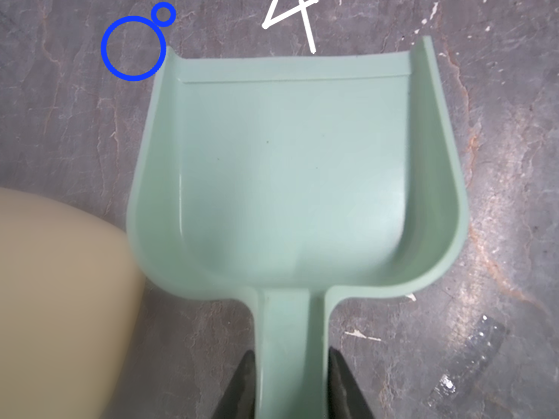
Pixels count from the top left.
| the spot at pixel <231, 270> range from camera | 12.7 cm |
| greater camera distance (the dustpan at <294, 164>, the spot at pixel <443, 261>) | The dustpan at <294, 164> |
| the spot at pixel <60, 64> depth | 30.1 cm |
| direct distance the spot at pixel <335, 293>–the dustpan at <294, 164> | 7.0 cm |
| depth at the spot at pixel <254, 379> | 8.1 cm |
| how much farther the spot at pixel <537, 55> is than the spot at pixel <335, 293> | 8.6 cm |
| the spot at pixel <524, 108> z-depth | 17.0 cm |
